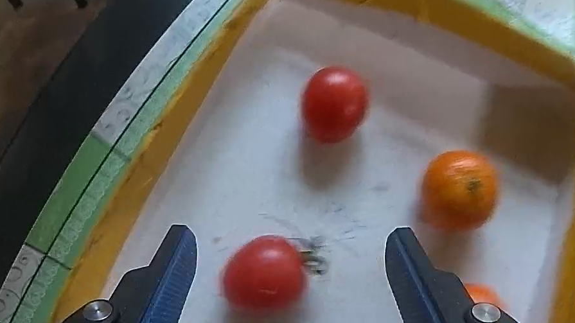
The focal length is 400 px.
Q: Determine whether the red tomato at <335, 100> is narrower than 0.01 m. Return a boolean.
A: False
